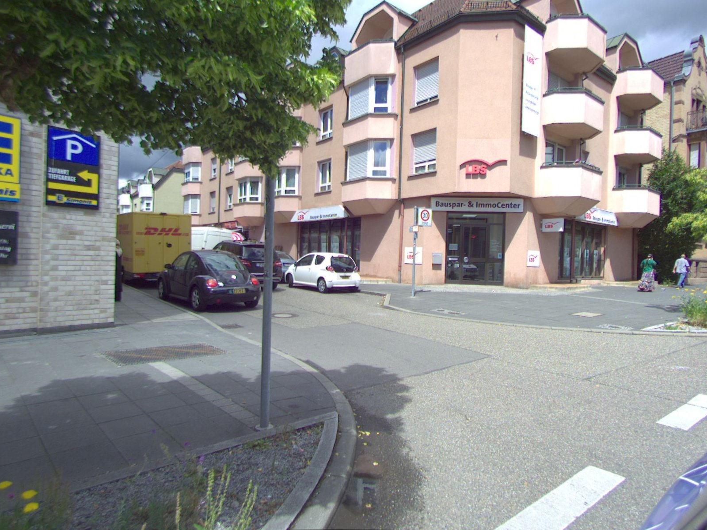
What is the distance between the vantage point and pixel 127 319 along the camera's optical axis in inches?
337

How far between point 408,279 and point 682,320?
1008 cm

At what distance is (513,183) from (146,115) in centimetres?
1609

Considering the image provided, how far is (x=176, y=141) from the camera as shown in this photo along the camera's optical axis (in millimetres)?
2503

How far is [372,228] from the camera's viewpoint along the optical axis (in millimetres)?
20747

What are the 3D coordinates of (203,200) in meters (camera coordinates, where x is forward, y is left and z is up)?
(37.91, 13.17, 5.40)

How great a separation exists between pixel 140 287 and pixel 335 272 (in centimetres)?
698

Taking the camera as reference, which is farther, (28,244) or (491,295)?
(491,295)

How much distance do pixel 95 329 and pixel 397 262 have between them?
13605mm

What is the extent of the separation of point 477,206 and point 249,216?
16.4m

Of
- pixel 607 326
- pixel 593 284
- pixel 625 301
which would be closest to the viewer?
pixel 607 326

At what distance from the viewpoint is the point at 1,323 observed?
666 centimetres

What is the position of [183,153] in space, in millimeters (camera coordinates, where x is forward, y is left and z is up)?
(2508, 987, 621)

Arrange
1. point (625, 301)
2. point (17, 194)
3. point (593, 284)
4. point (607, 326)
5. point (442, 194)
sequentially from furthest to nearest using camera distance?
point (593, 284), point (442, 194), point (625, 301), point (607, 326), point (17, 194)

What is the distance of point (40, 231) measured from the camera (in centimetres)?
698

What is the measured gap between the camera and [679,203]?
22.9 meters

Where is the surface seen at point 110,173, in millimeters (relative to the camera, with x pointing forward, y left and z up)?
(7686, 4344, 1578)

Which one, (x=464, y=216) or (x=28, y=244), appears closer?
(x=28, y=244)

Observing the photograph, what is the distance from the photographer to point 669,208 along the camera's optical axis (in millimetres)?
22646

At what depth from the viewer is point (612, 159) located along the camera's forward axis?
71.8 feet

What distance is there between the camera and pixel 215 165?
36200mm

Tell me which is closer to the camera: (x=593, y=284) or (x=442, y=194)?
(x=442, y=194)

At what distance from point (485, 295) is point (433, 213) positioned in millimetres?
4632
